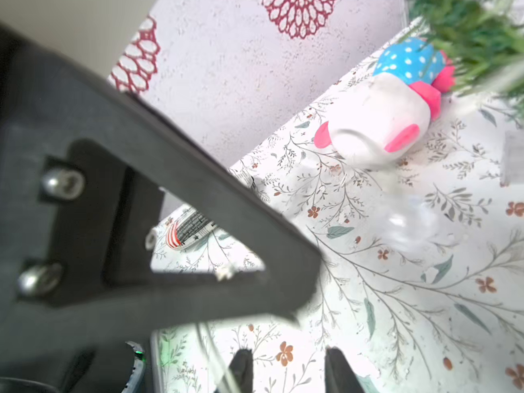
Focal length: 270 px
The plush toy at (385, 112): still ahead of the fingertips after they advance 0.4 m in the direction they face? no
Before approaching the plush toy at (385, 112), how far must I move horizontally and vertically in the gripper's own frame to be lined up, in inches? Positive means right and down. +4.2, -1.8
